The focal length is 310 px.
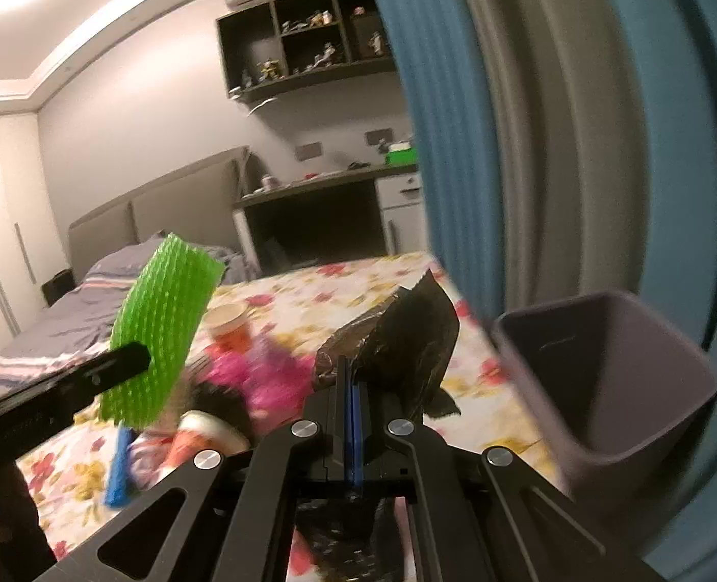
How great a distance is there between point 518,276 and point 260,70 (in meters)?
1.89

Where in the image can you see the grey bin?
(621,380)

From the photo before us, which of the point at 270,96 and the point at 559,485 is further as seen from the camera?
the point at 270,96

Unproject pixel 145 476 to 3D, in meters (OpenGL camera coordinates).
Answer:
(-0.208, -0.184, -0.217)

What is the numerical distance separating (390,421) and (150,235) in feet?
7.32

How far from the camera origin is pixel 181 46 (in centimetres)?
147.5

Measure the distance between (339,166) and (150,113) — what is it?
1.50 m

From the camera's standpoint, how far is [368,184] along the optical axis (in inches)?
59.25

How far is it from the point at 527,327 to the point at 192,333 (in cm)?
36.6

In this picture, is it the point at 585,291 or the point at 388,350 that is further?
the point at 585,291

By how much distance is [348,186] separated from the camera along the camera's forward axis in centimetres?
157.2

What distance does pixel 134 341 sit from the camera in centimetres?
14.1

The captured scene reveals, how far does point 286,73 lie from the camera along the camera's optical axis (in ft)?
4.69

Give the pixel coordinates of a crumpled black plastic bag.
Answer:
(402,349)

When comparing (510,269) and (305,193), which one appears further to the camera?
(305,193)

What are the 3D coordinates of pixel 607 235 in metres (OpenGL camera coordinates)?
(0.355, 0.078, -0.341)

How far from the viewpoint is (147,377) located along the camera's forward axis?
144mm

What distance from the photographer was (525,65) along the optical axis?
1.135 ft

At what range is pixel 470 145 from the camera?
669 millimetres
